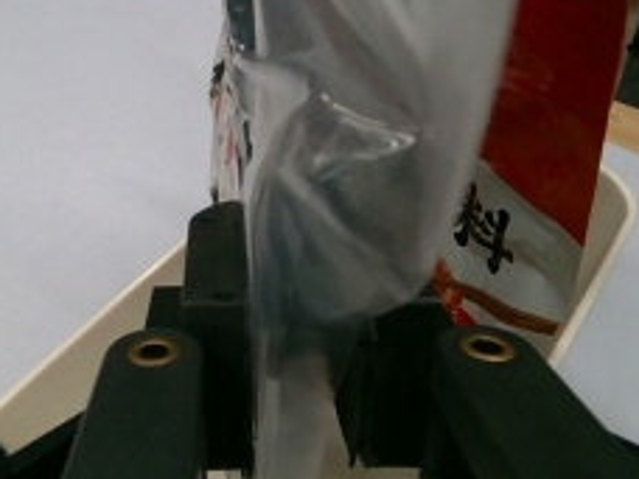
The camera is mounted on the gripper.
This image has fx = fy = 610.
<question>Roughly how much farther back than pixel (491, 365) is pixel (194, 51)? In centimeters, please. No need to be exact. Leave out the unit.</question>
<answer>36</answer>
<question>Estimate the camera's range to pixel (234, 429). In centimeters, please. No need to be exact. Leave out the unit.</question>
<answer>8</answer>
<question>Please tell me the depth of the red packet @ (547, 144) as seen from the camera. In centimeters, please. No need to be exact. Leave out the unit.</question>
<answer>16</answer>
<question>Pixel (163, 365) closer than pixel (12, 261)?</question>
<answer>Yes.</answer>
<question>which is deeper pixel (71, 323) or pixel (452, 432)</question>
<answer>pixel (71, 323)</answer>
